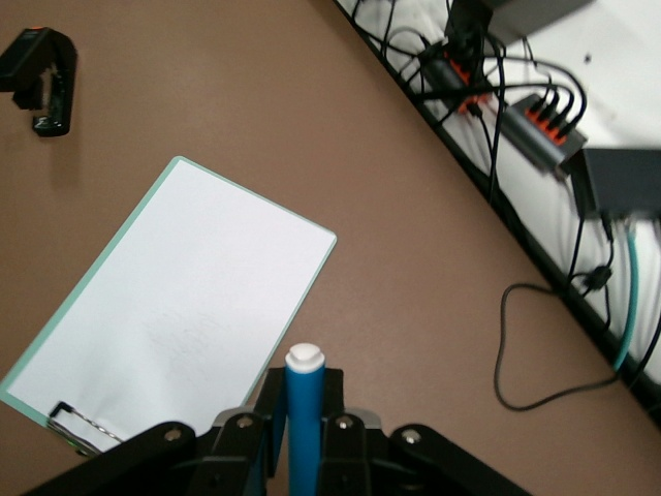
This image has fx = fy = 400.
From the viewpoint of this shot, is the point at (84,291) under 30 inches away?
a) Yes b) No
a
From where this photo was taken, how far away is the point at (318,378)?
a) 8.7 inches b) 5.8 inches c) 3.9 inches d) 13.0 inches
b
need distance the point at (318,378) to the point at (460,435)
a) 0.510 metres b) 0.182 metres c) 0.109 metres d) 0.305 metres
d
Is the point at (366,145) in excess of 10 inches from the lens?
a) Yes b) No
a
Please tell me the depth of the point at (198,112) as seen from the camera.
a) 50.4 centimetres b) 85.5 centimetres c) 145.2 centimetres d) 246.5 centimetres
a
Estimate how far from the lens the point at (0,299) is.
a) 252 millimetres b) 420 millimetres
b
